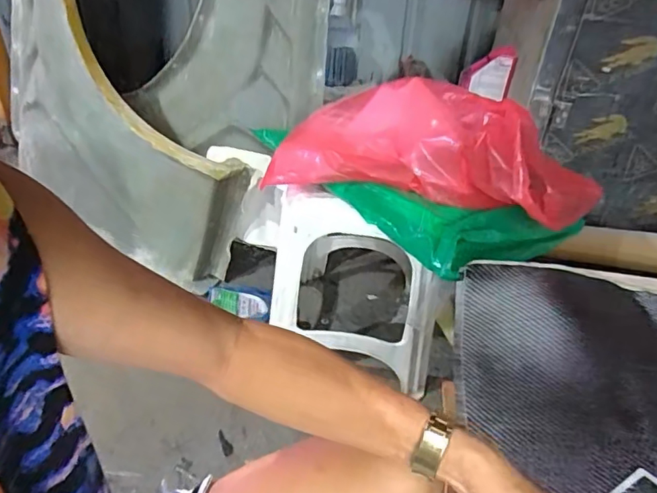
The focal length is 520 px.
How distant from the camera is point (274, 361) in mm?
423

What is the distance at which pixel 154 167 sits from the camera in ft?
4.149

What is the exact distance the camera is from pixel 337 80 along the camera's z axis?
5.785ft

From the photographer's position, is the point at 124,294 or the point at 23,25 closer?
the point at 124,294

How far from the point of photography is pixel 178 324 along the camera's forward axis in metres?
0.369

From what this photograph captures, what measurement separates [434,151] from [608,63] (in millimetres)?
543

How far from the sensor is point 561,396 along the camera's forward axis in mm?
618

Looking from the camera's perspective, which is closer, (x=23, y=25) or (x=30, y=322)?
(x=30, y=322)

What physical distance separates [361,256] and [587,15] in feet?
2.539

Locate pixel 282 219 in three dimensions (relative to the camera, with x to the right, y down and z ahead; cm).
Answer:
(-11.8, -7.0, 132.5)

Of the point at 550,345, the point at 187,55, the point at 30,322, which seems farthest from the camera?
the point at 187,55

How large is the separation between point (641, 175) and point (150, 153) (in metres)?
1.161

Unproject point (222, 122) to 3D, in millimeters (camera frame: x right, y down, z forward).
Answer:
(-268, -312, 1306)

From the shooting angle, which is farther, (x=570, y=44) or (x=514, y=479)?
(x=570, y=44)

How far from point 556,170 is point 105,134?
102.5 centimetres

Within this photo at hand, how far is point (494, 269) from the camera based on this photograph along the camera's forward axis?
2.511 ft

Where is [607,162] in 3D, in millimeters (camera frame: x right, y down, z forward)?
(651, -195, 1210)

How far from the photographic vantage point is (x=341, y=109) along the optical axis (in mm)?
1039

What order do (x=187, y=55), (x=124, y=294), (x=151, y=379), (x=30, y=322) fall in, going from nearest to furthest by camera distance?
1. (x=30, y=322)
2. (x=124, y=294)
3. (x=151, y=379)
4. (x=187, y=55)

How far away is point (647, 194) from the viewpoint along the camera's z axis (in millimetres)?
1233

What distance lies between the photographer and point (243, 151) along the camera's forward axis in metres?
1.300

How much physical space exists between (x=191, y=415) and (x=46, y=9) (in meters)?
0.992

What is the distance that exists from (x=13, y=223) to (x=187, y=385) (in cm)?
87.1
